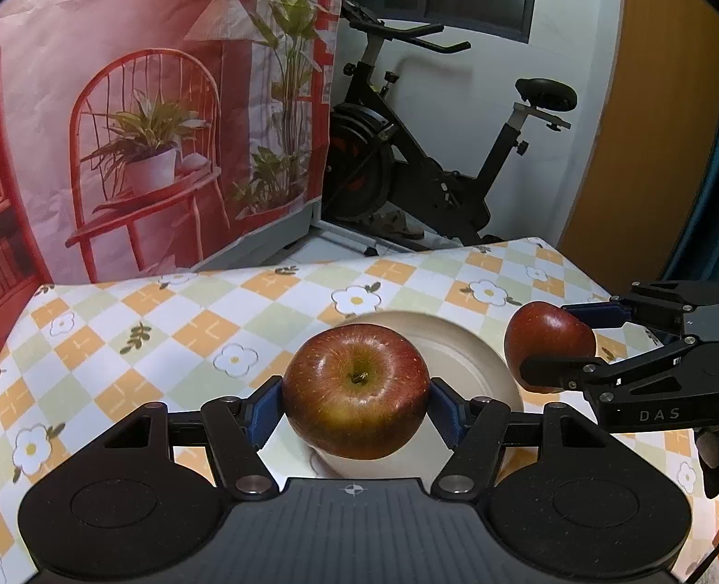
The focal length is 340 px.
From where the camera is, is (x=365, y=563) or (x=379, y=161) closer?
(x=365, y=563)

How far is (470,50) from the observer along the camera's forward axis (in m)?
1.078

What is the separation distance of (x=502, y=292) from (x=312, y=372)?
0.382 metres

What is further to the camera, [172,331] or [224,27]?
[224,27]

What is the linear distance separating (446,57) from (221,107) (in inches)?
37.36

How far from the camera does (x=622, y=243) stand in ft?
2.248

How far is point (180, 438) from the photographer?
0.087 metres

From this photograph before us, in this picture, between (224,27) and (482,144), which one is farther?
(482,144)

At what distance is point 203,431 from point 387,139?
1.240 meters

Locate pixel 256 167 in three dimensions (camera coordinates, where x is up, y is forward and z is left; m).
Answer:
(0.374, 0.953, 0.307)

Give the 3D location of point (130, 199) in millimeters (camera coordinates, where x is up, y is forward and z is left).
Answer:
(208, 619, 503)

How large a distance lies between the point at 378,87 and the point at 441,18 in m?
0.535

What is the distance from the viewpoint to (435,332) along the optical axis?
344mm

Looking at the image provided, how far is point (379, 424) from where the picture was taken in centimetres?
11.9

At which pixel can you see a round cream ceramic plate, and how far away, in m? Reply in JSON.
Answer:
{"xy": [472, 354], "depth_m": 0.327}

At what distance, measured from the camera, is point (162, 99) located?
0.573m

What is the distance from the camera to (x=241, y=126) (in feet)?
2.718

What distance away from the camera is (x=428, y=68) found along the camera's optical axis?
3.944ft
